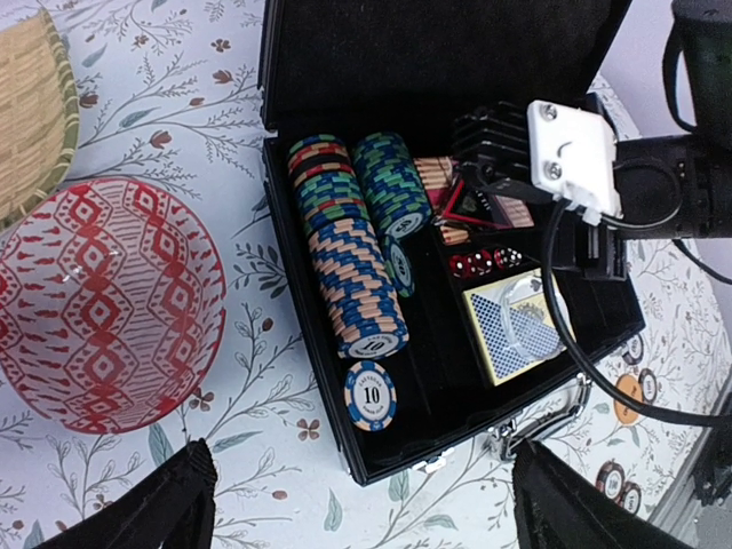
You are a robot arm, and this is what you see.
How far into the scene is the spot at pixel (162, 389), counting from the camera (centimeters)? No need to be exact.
Approximately 16cm.

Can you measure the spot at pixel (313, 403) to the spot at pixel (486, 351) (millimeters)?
Approximately 111mm.

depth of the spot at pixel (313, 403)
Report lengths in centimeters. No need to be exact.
Approximately 21cm.

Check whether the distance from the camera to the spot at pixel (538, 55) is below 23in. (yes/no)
Yes.

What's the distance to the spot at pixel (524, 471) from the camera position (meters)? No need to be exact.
Approximately 0.09m.

